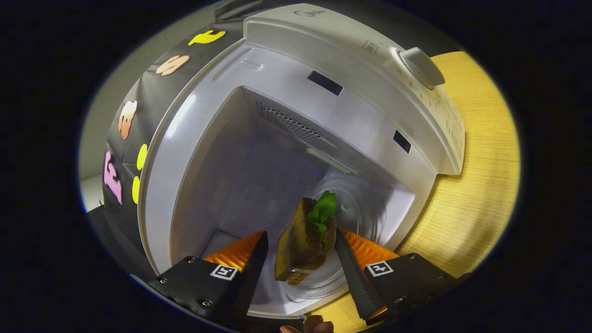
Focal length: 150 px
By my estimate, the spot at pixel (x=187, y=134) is 6.6 cm from the camera.
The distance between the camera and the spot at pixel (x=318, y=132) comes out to 10.0 cm.
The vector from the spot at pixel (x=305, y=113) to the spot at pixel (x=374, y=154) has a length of 5.8 cm.
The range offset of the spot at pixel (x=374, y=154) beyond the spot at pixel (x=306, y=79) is 2.5 cm.
